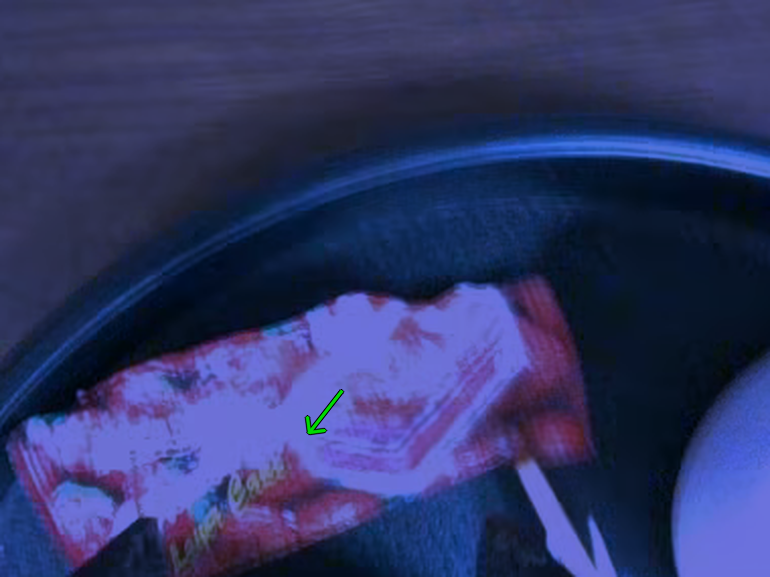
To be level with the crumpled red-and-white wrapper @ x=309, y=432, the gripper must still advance two inches.
